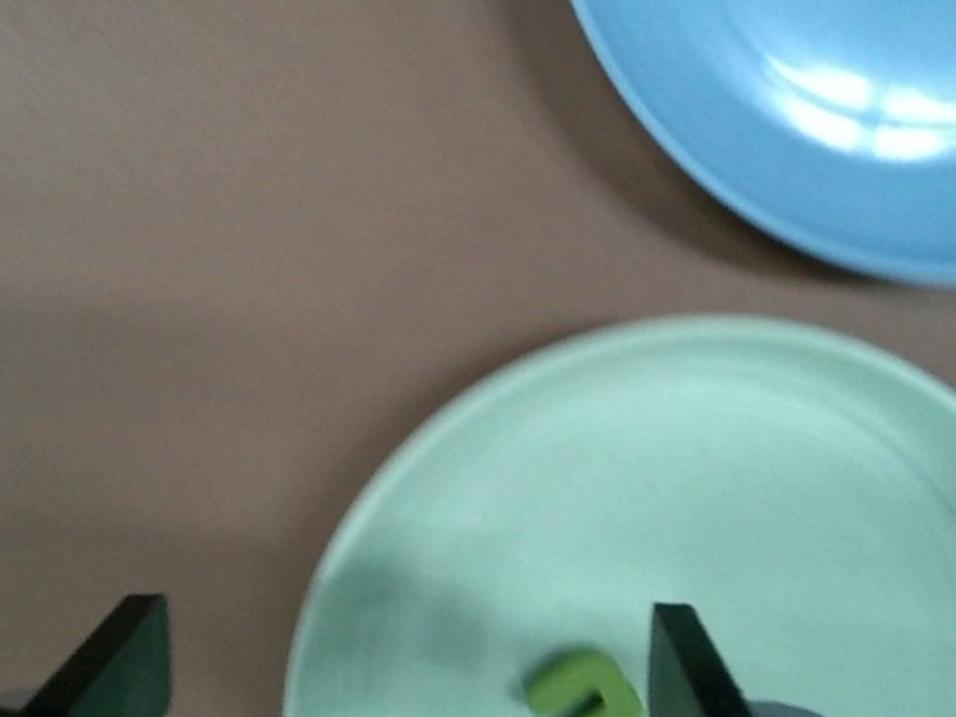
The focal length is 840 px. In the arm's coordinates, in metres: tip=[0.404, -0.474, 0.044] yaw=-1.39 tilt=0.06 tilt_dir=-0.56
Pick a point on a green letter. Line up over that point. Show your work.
Green letter: at (582, 705)
Where the gripper would land: (414, 575)
Offset right in the image ≈ 0.042 m
Offset up in the image ≈ -0.037 m
Image right, in the arm's axes = (cos(yaw), sin(yaw)) = (cos(-1.39), sin(-1.39)) = (0.180, -0.984)
Image up, in the arm's axes = (-sin(yaw), cos(yaw)) = (0.984, 0.180)
Move = offset right * image right + offset up * image up = 0.042 * (0.180, -0.984) + (-0.037) * (0.984, 0.180) = (-0.029, -0.048) m
Target = tip + move = (0.404, -0.474) + (-0.029, -0.048) = (0.375, -0.522) m
Length of the move = sqrt((-0.029)^2 + (-0.048)^2) = 0.056 m
Lined up to begin with (within 0.02 m)? 0.056 >= 0.02, so no
